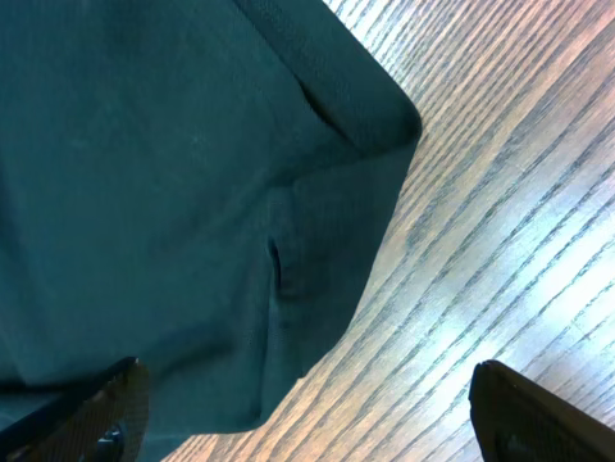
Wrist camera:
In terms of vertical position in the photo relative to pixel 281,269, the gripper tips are further down.
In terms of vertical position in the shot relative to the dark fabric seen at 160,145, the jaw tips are further down.
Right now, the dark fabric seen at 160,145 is 127 mm from the gripper tips.
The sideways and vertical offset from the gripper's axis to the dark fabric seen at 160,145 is 65 mm left and 30 mm up.
